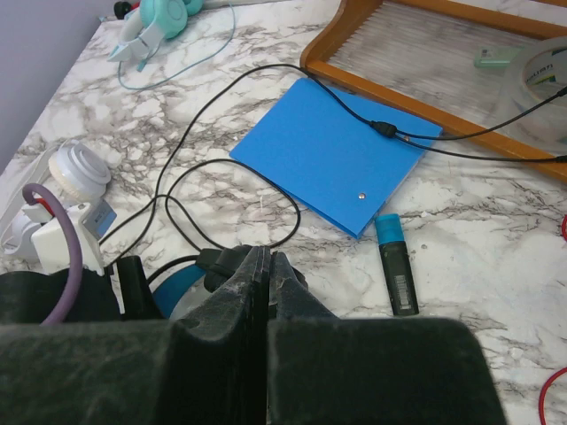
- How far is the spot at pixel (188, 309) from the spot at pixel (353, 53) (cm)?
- 42.2 cm.
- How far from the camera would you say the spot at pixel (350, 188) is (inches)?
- 15.6 in.
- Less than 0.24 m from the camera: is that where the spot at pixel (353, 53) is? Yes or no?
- No.
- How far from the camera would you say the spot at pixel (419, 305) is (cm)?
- 33.8 cm.
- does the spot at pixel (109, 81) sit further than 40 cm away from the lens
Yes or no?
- Yes.
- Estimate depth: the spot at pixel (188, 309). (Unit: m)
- 0.403 m.
